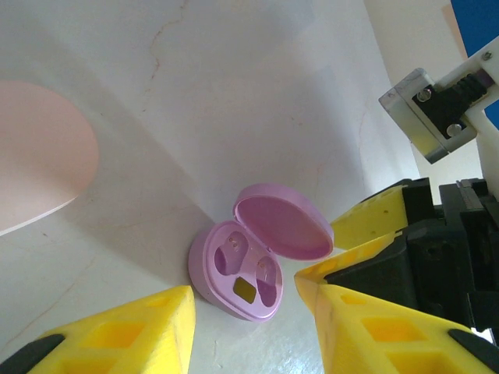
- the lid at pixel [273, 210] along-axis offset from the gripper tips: 5 centimeters.
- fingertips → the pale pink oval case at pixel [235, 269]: 6 centimeters.
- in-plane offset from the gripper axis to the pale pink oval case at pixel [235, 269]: 1 centimeter left and 3 centimeters down.
